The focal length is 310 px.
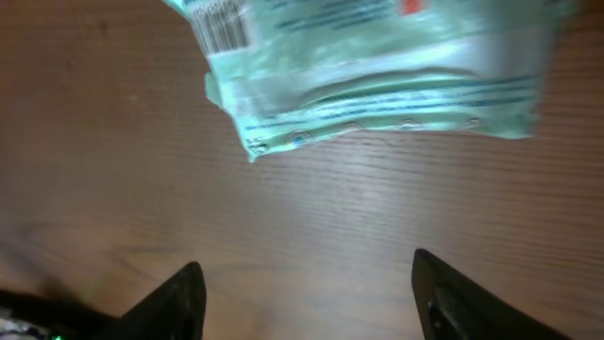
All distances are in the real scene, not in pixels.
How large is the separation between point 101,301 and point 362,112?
15.90 inches

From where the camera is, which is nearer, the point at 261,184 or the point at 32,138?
the point at 261,184

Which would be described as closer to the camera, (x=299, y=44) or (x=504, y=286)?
(x=299, y=44)

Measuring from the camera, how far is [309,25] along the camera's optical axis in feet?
0.383

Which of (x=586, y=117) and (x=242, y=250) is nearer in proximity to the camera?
(x=586, y=117)

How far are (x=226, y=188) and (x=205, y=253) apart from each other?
80 mm

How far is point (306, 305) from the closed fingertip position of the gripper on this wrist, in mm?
168

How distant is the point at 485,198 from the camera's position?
0.142 meters

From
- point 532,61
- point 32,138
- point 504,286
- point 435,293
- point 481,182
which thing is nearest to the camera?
point 435,293

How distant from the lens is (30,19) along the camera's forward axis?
0.149 meters

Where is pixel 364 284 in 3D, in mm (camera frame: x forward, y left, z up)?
(208, -45, -79)

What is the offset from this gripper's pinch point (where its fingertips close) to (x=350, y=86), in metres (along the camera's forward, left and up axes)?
(0.032, -0.021, 0.069)

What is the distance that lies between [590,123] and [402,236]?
9.5 centimetres

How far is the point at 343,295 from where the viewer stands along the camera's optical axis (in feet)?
0.727

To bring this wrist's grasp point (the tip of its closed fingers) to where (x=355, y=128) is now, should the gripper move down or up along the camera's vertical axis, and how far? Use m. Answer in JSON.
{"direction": "up", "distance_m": 0.053}

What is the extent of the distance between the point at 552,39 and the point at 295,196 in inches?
5.02

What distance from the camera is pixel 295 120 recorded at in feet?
0.468

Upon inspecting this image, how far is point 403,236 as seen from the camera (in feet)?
0.561

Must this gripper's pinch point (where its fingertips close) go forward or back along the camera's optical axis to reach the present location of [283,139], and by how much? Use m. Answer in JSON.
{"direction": "forward", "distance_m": 0.056}

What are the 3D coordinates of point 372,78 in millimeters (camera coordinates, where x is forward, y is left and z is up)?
(122, -29, 36)

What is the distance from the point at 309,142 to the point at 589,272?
15.5cm

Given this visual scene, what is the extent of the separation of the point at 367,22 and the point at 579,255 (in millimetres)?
152

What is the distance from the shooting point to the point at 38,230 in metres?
0.293

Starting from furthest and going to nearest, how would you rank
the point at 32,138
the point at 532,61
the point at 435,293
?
1. the point at 32,138
2. the point at 532,61
3. the point at 435,293

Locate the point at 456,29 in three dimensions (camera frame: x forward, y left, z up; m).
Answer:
(0.105, -0.054, 0.048)

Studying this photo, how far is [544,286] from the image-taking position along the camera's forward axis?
0.545ft

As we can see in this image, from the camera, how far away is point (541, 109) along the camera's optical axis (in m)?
0.113
